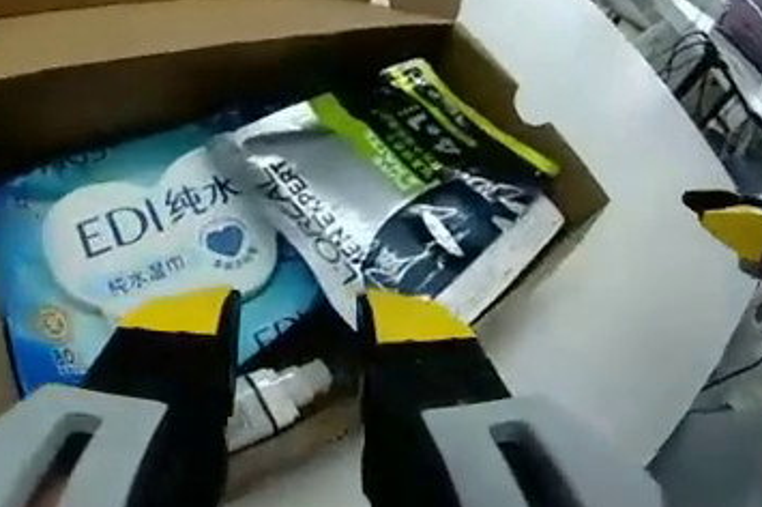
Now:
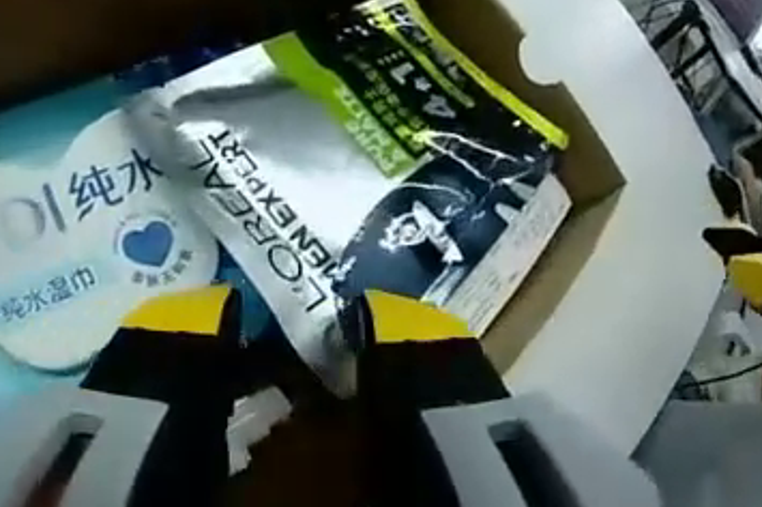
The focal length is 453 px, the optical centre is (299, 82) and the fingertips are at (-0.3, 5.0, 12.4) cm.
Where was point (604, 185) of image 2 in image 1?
[591, 204]
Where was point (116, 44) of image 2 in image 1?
[200, 99]
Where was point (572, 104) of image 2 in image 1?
[560, 140]
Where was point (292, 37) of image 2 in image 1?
[330, 96]
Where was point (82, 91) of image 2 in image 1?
[174, 133]
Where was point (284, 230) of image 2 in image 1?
[327, 229]
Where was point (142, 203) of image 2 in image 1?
[221, 212]
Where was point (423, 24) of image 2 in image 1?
[436, 83]
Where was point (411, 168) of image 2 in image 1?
[422, 190]
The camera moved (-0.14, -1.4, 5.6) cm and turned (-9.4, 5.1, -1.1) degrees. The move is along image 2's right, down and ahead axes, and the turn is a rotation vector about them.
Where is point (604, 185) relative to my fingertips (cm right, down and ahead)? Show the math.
Match in image 1: (591, 204)
Lens distortion: noticeable, but triangulation still works here
With the camera's turn undone = (591, 204) rotated by (9.4, -5.1, 1.1) degrees = (528, 128)
Disparity in x = 528 - 604 = -76 px
Pixels from centre = 528 - 299 = 229 px
Depth = (focal length · move right - pixels from centre · move ahead) / disparity = (453 · (-0.14) - 229 · 5.6) / (-76) = (-63.42 - 1282.4) / (-76) = -1345.82 / (-76) = 17.7 cm
Right of the camera ≈ 14.6 cm
Down from the camera ≈ 4.9 cm
Offset = (right, down, depth) - fingertips = (14.6, 4.9, 17.7) - (-0.3, 5.0, 12.4) = (14.9, -0.1, 5.3) cm
Would the fingertips close on that exact spot? no
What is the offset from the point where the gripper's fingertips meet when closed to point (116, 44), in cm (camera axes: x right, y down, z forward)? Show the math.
Match in image 1: (200, 99)
Lens distortion: too large to triangulate
Estimated depth ≈ 14.7 cm
Right of the camera ≈ -6.3 cm
Down from the camera ≈ -1.3 cm
Offset = (right, down, depth) - fingertips = (-6.3, -1.3, 14.7) - (-0.3, 5.0, 12.4) = (-6.0, -6.3, 2.3) cm
Would the fingertips close on that exact spot? no
